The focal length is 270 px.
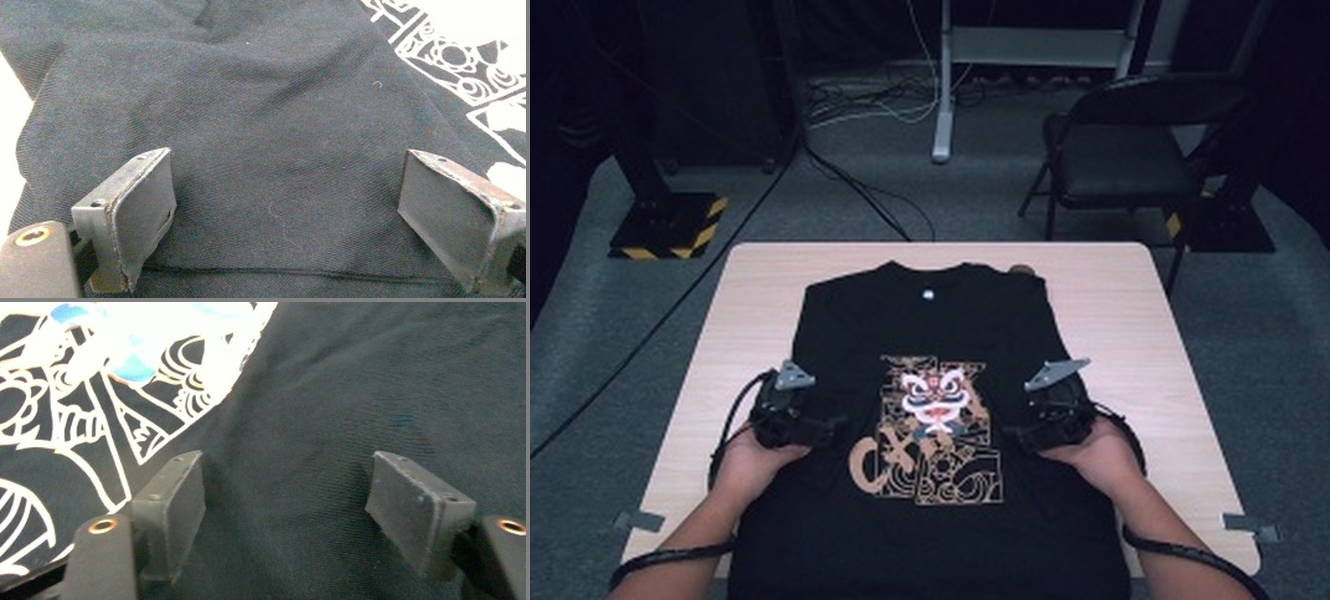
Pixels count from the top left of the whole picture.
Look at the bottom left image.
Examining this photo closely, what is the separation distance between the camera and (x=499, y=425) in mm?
104

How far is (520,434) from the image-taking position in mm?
103

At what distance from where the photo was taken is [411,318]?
0.404 feet

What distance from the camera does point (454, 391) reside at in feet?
0.361

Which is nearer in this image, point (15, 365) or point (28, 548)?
point (28, 548)

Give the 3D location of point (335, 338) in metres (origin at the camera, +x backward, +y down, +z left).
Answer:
(-0.120, -0.050, -0.033)

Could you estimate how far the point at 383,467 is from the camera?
78mm

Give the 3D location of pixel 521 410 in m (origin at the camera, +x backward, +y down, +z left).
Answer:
(-0.106, -0.016, -0.102)

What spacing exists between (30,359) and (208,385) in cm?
8.2

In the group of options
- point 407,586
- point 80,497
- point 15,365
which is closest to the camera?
point 407,586

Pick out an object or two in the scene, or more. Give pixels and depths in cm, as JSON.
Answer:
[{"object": "cloth", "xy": [311, 444], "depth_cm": 10.2}]

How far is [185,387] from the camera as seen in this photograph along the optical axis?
0.370 feet

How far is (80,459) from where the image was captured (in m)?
0.103

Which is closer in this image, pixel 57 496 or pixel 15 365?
pixel 57 496

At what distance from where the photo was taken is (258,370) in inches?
4.51

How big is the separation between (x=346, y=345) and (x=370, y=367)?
1.4 cm

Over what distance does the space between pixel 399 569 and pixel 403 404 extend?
6.4 cm

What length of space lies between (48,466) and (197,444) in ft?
0.191
